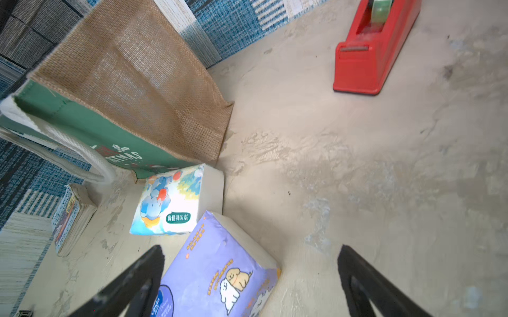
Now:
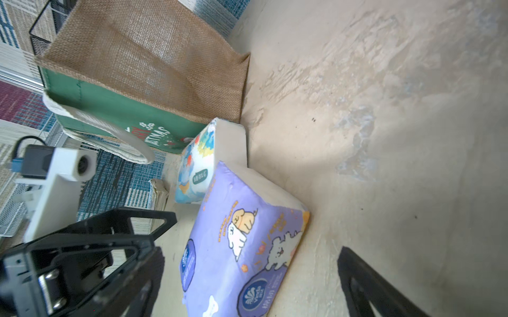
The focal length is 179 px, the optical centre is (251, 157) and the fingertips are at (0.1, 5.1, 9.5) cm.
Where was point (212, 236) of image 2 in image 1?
[199, 287]
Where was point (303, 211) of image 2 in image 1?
[277, 269]
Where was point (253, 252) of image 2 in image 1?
[244, 306]
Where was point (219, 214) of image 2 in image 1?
[209, 267]
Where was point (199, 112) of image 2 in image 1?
[181, 148]
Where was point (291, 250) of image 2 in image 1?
[265, 300]
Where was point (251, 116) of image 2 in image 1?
[230, 164]
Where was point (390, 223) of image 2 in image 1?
[336, 287]
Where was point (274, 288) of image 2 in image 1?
out of view
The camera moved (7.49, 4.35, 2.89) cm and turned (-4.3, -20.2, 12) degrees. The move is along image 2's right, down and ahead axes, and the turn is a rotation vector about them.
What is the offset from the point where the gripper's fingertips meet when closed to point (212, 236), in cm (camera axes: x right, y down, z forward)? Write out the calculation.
Same point in image 1: (199, 287)
Lens distortion: small
Without the rotation = (199, 287) rotated by (4.3, 20.2, -12) degrees = (289, 267)
Disparity in x = 289 − 212 = 77 px
Pixels from centre = 289 − 251 = 38 px
Depth = (focal length × move right − pixels from centre × move ahead) / disparity = (179 × 7.49 − 38 × 2.89) / 77 = (1340.71 − 109.82) / 77 = 1230.89 / 77 = 16.0 cm
Right of the camera ≈ -3.5 cm
Down from the camera ≈ 6.6 cm
Offset = (right, down, depth) − fingertips = (-3.5, 6.6, 16.0) − (0.1, 5.1, 9.5) = (-3.6, 1.5, 6.5) cm
Between the fingers? no
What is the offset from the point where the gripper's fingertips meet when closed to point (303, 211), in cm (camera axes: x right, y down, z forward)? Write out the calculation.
Same point in image 1: (277, 269)
Lens distortion: small
Without the rotation = (277, 269) rotated by (4.3, 20.2, -12) degrees = (370, 250)
Disparity in x = 370 − 303 = 67 px
Pixels from centre = 370 − 251 = 119 px
Depth = (focal length × move right − pixels from centre × move ahead) / disparity = (179 × 7.49 − 119 × 2.89) / 67 = (1340.71 − 343.91) / 67 = 996.8 / 67 = 14.9 cm
Right of the camera ≈ 4.4 cm
Down from the camera ≈ 4.3 cm
Offset = (right, down, depth) − fingertips = (4.4, 4.3, 14.9) − (0.1, 5.1, 9.5) = (4.3, -0.8, 5.4) cm
Between the fingers? no
